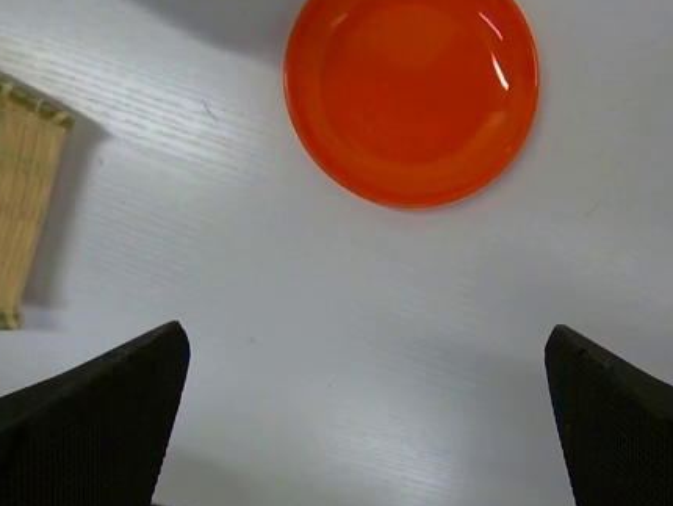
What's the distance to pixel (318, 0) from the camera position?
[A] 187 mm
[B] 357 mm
B
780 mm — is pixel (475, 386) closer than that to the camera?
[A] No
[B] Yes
B
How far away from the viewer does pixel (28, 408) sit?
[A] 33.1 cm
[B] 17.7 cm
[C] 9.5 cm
C
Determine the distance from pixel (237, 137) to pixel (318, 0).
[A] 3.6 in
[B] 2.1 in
A
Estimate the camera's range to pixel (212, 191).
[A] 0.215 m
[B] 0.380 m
B
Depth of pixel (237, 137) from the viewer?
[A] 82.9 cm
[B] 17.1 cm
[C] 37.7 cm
C
